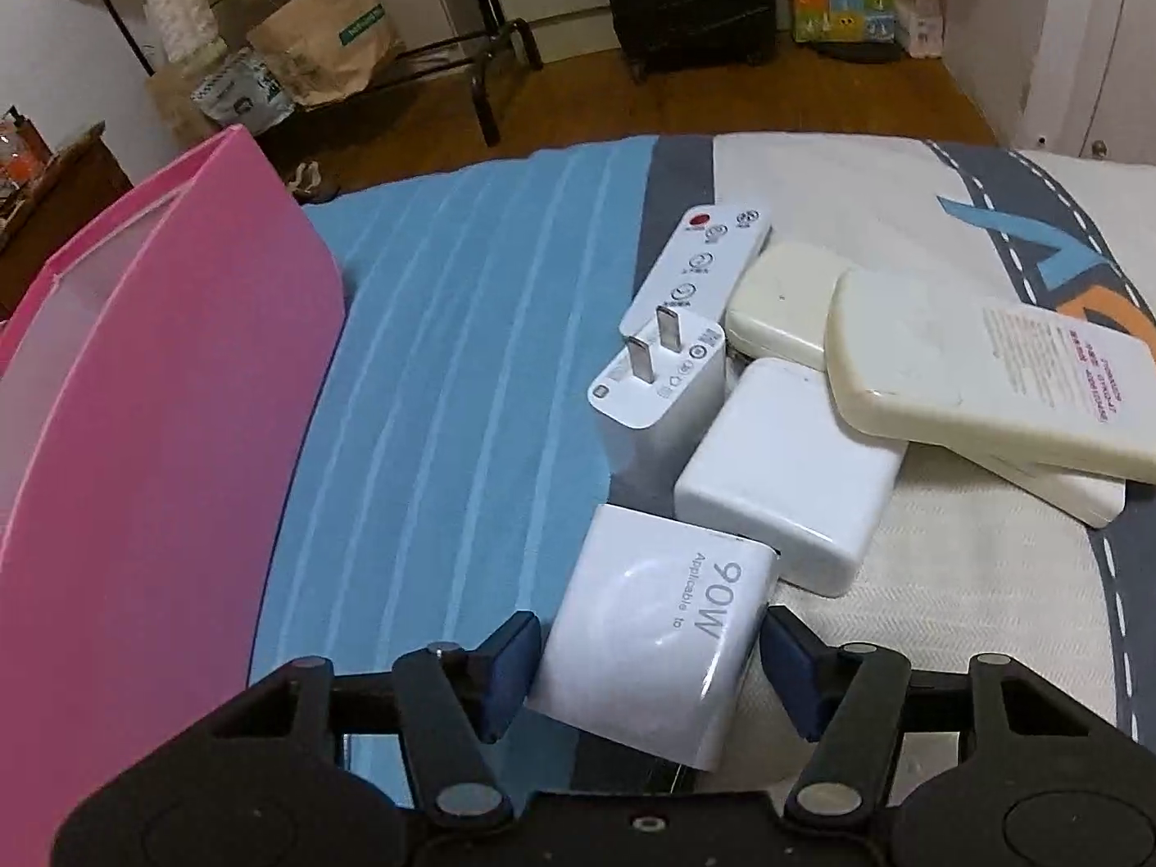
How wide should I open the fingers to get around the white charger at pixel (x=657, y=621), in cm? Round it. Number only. 4
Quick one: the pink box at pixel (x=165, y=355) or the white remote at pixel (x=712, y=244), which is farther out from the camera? white remote
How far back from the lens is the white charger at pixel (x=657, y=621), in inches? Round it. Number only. 5
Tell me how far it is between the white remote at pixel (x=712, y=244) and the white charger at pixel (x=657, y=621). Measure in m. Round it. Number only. 0.15
